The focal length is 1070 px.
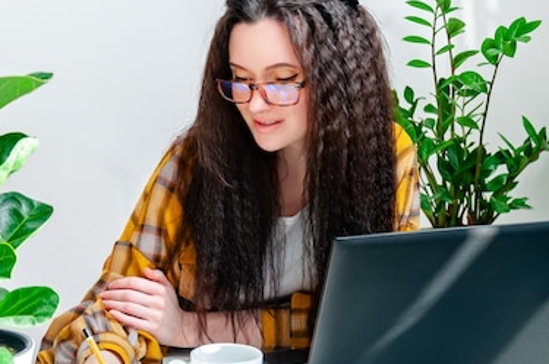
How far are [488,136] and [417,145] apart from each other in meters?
0.46

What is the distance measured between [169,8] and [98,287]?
4.73 ft

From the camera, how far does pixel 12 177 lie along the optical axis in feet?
8.83

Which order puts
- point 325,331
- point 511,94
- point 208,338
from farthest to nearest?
1. point 511,94
2. point 208,338
3. point 325,331

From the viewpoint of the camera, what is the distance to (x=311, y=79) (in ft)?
5.30

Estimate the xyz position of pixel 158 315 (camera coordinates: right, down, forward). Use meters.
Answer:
(-0.16, 0.18, 1.48)

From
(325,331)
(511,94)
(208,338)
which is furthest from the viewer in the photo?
(511,94)

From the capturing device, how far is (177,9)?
2.86m

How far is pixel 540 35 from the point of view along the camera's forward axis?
2.70 meters

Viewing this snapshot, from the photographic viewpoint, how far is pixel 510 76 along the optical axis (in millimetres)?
2825

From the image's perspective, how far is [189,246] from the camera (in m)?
1.64

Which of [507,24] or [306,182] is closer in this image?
[306,182]

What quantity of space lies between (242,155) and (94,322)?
405 mm

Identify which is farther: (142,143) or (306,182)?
(142,143)

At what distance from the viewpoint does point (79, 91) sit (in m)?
2.76

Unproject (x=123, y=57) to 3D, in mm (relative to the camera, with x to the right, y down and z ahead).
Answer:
(-395, -326, 2801)

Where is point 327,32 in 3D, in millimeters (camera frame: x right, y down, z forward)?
(82, -231, 1652)

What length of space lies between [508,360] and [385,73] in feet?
2.05

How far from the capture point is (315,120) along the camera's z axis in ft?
5.40

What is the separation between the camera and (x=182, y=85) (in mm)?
2892

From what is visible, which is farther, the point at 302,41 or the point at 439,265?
the point at 302,41

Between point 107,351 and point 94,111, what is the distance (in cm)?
147

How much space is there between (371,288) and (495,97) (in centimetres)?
184
